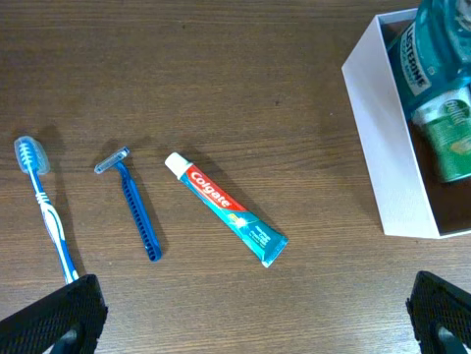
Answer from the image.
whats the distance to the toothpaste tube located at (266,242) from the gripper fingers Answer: 221 mm
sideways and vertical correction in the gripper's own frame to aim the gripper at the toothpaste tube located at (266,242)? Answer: 7 mm right / 123 mm down
